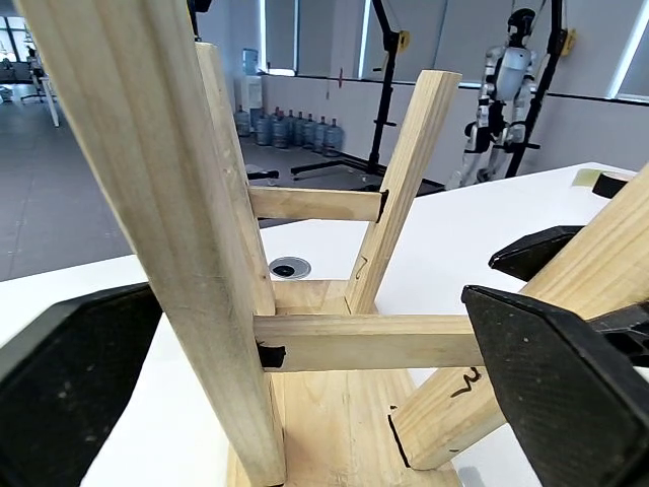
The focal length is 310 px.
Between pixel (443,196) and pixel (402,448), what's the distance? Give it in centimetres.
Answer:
60.4 cm.
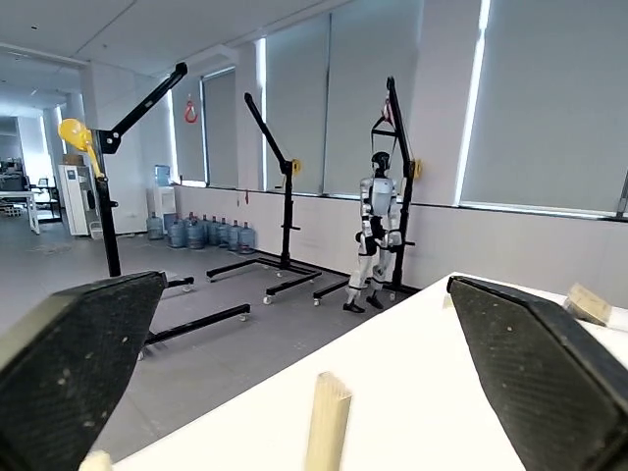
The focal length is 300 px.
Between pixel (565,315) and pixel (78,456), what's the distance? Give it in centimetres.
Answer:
10.8 cm.
